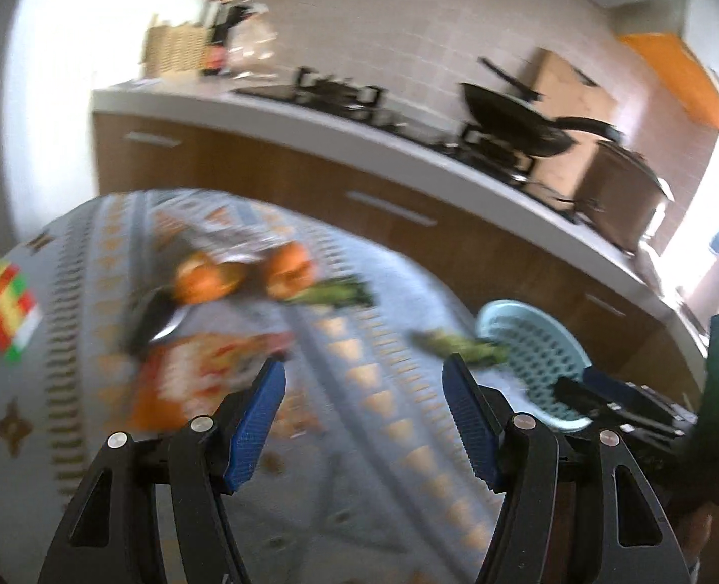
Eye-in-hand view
Relative to the camera, the surface at (358, 129) sits at a depth of 429 millimeters.
Measured from the camera, the surface at (555, 406) is 476 millimeters away.
Relative to the camera, the surface at (444, 313) sits at a depth of 334 millimeters.
